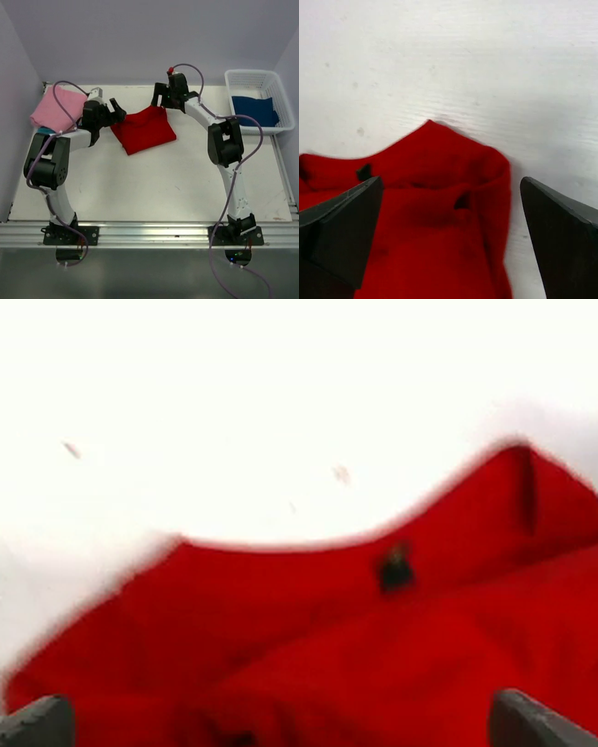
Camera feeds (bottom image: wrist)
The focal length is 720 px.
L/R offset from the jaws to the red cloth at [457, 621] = right: 5 centimetres
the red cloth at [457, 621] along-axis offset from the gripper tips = 6 centimetres
